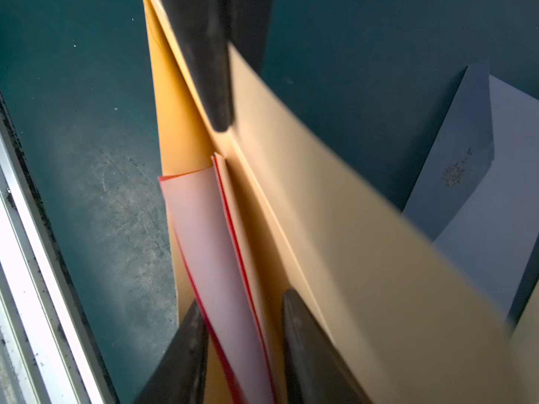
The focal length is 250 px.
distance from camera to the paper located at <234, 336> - 0.072 m
